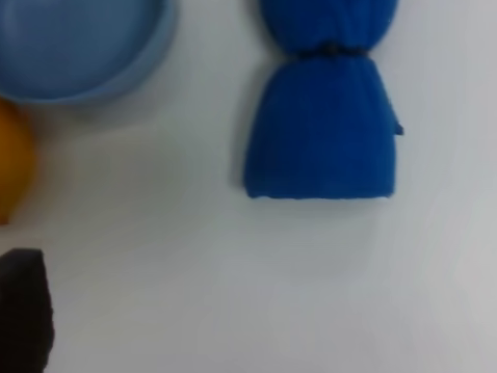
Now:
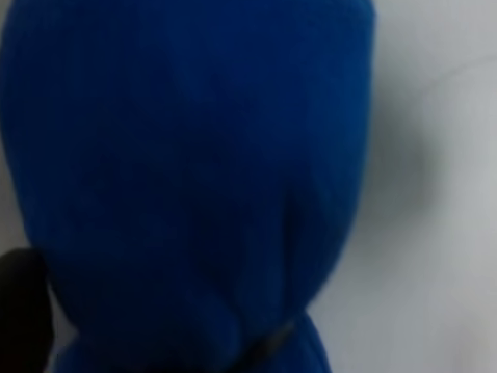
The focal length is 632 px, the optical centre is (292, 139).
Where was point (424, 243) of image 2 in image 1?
[435, 64]
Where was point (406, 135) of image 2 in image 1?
[423, 13]
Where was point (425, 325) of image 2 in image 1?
[437, 104]
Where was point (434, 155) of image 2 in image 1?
[437, 22]
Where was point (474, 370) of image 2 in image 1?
[463, 128]
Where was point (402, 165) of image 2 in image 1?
[423, 27]
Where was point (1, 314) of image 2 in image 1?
on the gripper
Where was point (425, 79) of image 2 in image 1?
out of view
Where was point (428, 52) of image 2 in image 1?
out of view
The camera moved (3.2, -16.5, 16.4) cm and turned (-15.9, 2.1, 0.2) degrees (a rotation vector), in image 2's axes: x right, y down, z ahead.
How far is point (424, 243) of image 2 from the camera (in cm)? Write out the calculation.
Same point in image 1: (435, 64)
Lens distortion: small
Without the rotation = (435, 64) rotated by (15.9, -2.1, -0.2) degrees = (420, -124)
Shift in y = -124 − 243 = -367 px
Pixels from centre = -124 − 139 = -263 px
Depth = (focal length × move down − pixels from centre × move ahead) ÷ shift = (632 × (-16.5) − (-263) × 16.4) ÷ (-367) = (-10428 − (-4313.2)) ÷ (-367) = -6114.8 ÷ (-367) = 16.7 cm
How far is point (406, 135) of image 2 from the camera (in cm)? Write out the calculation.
Same point in image 1: (423, 13)
Lens distortion: small
Without the rotation = (423, 13) rotated by (15.9, -2.1, -0.2) degrees = (410, -184)
Shift in y = -184 − 135 = -319 px
Pixels from centre = -184 − 139 = -323 px
Depth = (focal length × move down − pixels from centre × move ahead) ÷ shift = (632 × (-16.5) − (-323) × 16.4) ÷ (-319) = (-10428 − (-5297.2)) ÷ (-319) = -5130.8 ÷ (-319) = 16.1 cm
